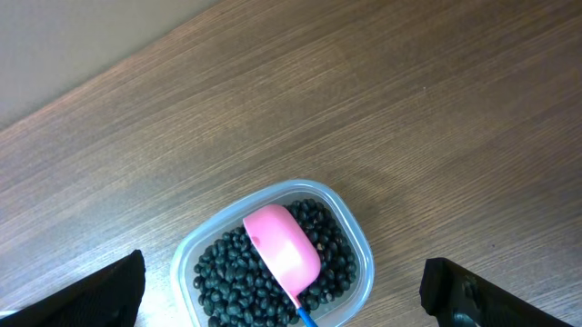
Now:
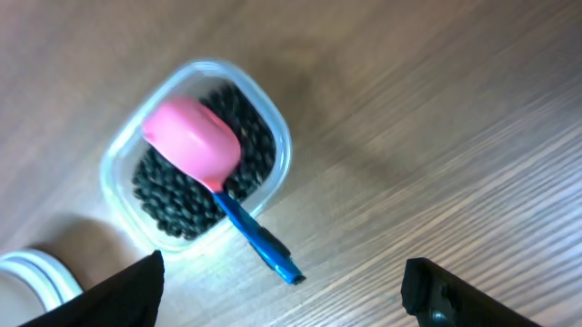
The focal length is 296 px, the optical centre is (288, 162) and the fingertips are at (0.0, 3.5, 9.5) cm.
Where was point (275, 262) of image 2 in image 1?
out of view
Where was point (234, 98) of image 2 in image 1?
[318, 214]
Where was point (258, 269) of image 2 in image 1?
out of view
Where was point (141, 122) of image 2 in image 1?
[231, 216]
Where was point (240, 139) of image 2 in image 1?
[319, 256]
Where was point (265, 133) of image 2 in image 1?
[343, 253]
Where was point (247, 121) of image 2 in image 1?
[325, 238]
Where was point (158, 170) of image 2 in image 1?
[229, 264]
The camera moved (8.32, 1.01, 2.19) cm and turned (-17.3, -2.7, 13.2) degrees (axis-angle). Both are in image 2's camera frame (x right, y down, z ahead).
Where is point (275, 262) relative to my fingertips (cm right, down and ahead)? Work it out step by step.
Match in image 1: out of view, so can't triangulate
Depth by eye ≈ 17.1 cm
Right of the camera = (x - centre x) · depth / focal length = (275 - 288) · 17.1 / 296 = -0.8 cm
Down from the camera = (y - centre y) · depth / focal length = (262 - 162) · 17.1 / 296 = 5.8 cm
From the fingertips = (right, down, depth) - fingertips = (-0.8, 5.8, 17.1) - (0.0, 3.5, 9.5) = (-0.8, 2.3, 7.6) cm
If I closed now, would that point be between the fingertips? no
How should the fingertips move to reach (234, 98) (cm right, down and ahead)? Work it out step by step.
Match in image 1: (318, 214)
Lens distortion: small
Without the rotation = (318, 214) rotated by (17.3, 2.7, -13.2) degrees = (333, 115)
Shift in x = 333 - 234 = 99 px
Pixels from centre = 333 - 288 = 45 px
Depth = (focal length · move right - pixels from centre · move ahead) / shift = (296 · 8.32 - 45 · 2.19) / 99 = (2462.72 - 98.55) / 99 = 2364.17 / 99 = 23.9 cm
Right of the camera = (x - centre x) · depth / focal length = (234 - 288) · 23.9 / 296 = -4.4 cm
Down from the camera = (y - centre y) · depth / focal length = (98 - 162) · 23.9 / 296 = -5.2 cm
From the fingertips = (right, down, depth) - fingertips = (-4.4, -5.2, 23.9) - (0.0, 3.5, 9.5) = (-4.4, -8.7, 14.4) cm
If I closed now, would that point be between the fingertips? no
